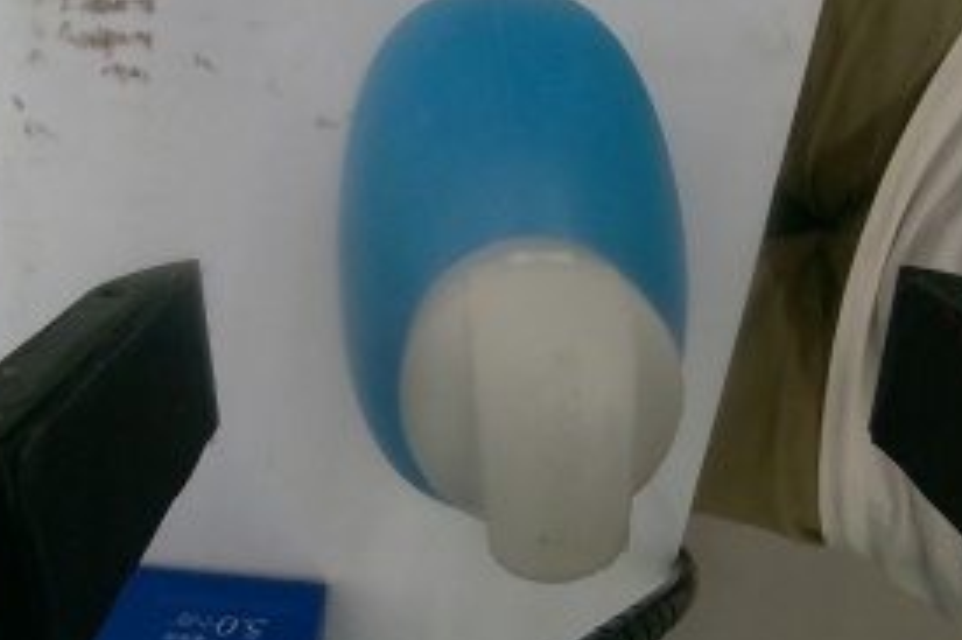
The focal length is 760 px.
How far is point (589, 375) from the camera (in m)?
0.08
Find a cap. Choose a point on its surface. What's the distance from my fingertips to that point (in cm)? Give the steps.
Where the fingertips would meet: at (534, 290), depth: about 11.2 cm
Cap: at (547, 407), depth: about 8.0 cm
Forward = object depth - fingertip depth = 8.0 - 11.2 = -3.2 cm
Right of the fingertips: about -0.2 cm
Down from the fingertips: about 1.1 cm
Straight-line distance = sqrt(forward^2 + right^2 + down^2) = sqrt((-3.2)^2 + (-0.2)^2 + 1.1^2) = 3.4 cm
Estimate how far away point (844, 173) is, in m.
0.42
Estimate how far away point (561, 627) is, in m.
0.33
